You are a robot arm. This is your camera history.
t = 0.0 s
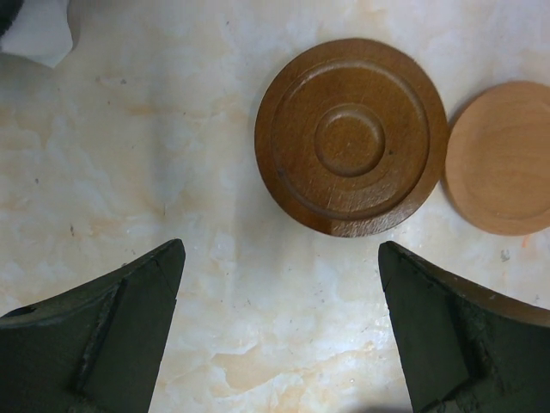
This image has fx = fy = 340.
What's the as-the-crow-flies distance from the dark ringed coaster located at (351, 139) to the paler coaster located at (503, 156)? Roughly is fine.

4 in.

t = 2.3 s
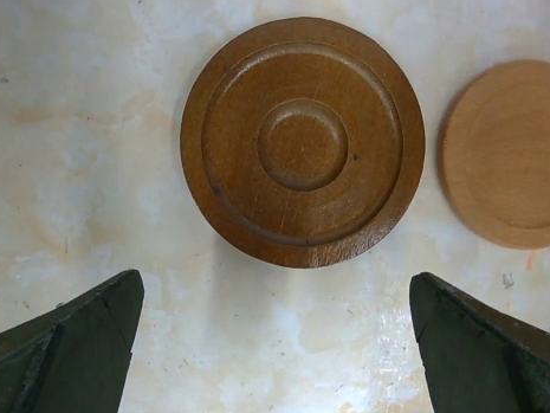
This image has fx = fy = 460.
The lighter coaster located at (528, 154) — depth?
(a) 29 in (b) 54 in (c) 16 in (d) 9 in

d

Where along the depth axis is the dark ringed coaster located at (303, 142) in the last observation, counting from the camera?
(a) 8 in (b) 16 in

a

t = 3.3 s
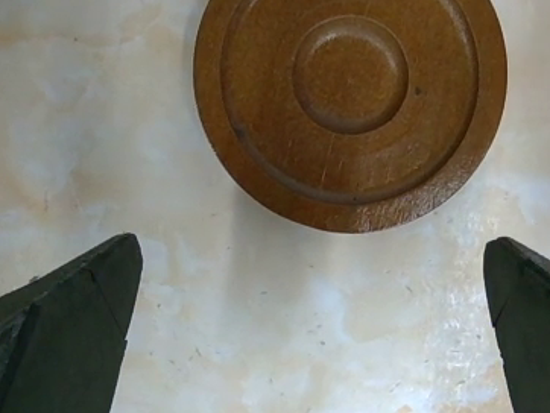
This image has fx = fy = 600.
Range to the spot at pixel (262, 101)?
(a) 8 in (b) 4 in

a

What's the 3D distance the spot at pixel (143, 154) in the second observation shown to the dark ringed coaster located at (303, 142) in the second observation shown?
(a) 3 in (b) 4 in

a

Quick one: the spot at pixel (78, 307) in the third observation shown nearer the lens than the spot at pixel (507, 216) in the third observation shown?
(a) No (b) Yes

b

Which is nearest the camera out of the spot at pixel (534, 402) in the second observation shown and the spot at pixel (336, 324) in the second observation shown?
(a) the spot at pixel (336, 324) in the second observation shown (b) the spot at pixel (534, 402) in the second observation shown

b

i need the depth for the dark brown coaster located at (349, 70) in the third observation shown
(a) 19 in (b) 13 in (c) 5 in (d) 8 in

d

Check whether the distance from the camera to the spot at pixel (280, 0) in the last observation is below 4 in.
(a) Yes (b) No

b

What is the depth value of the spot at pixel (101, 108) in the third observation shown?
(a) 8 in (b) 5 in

a

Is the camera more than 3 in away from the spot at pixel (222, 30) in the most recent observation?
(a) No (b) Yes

b

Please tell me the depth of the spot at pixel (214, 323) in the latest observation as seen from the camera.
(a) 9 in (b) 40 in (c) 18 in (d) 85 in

a

